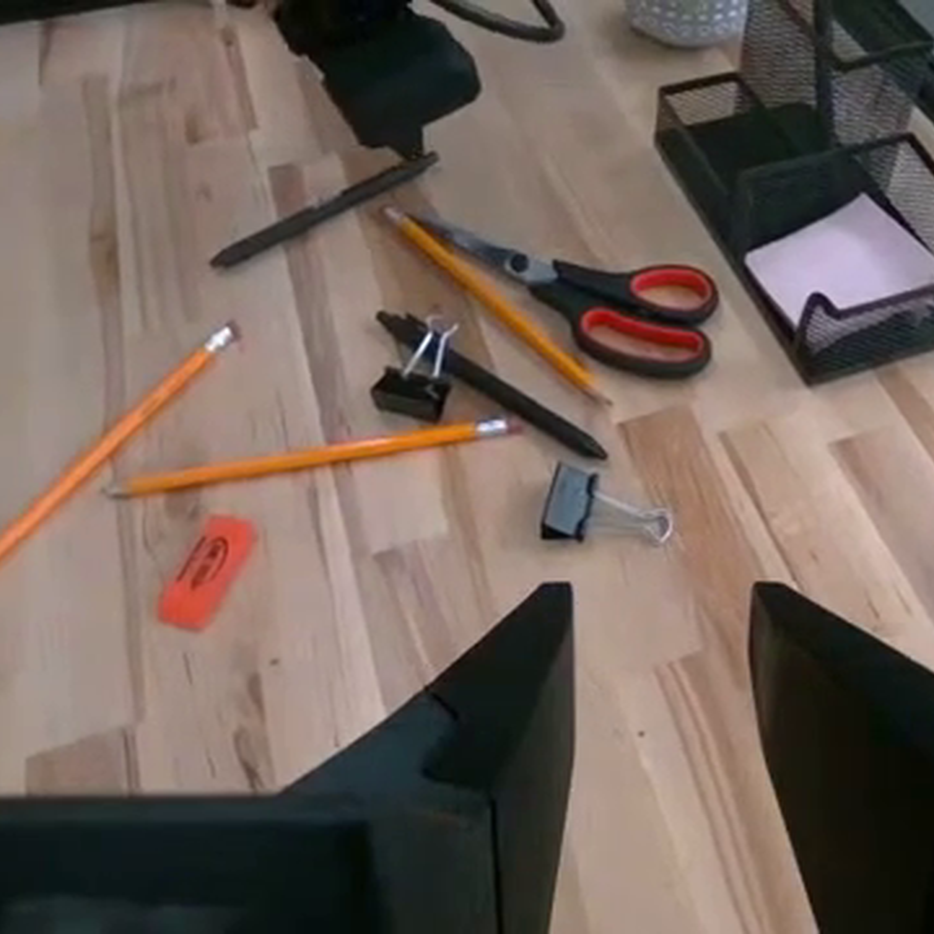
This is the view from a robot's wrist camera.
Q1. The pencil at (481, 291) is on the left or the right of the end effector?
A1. left

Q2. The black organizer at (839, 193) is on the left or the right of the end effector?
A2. right

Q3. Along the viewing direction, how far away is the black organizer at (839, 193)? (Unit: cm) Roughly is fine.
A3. approximately 45 cm

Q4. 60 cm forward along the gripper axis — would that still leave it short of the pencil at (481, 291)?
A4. no

